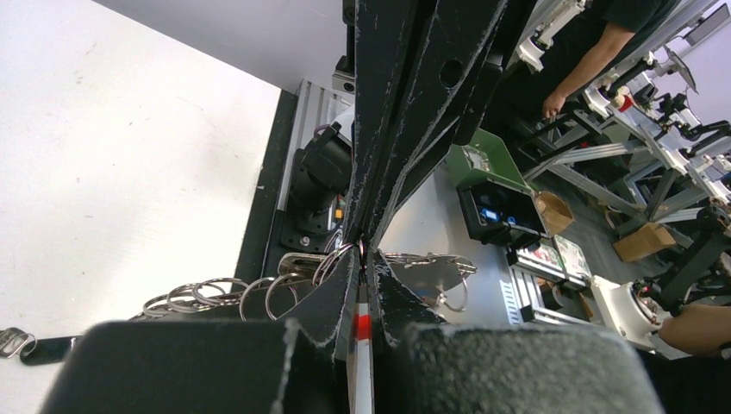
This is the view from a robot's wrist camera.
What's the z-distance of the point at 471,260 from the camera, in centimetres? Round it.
73cm
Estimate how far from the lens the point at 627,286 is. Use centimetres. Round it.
83cm
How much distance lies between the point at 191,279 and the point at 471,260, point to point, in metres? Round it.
0.50m
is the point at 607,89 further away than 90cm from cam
Yes
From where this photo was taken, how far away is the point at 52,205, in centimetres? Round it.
39cm
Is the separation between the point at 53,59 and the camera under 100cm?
Yes
